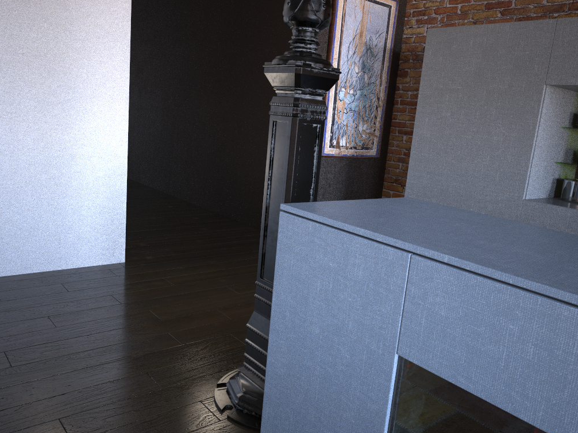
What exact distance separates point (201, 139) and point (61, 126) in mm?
2558

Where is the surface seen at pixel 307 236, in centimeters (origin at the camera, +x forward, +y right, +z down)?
(143, 5, 6)

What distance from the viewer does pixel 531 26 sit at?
10.4 ft

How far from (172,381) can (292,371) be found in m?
0.76

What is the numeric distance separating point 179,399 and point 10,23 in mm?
2249

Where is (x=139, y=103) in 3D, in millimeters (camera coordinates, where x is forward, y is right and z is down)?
(6798, -1991, -1509)

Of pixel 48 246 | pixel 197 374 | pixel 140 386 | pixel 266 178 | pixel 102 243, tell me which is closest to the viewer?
pixel 266 178

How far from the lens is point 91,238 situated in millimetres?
3336

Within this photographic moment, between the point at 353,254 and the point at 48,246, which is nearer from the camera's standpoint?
the point at 353,254

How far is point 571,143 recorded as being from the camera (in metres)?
3.53

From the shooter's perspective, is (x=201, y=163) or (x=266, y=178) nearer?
(x=266, y=178)

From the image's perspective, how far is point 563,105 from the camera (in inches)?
132

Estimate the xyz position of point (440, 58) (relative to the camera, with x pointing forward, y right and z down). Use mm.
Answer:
(3691, 1095, -1144)

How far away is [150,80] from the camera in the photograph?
650 cm

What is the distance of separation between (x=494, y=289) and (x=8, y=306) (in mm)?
2485

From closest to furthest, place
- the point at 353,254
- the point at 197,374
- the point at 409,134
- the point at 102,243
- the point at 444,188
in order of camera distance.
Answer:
the point at 353,254 → the point at 197,374 → the point at 102,243 → the point at 444,188 → the point at 409,134

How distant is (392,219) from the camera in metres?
1.43

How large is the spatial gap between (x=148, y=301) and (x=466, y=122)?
243cm

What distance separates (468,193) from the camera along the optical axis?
141 inches

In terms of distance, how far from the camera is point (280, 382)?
1.56 m

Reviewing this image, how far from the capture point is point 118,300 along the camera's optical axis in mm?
2841

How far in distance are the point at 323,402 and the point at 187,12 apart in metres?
5.22
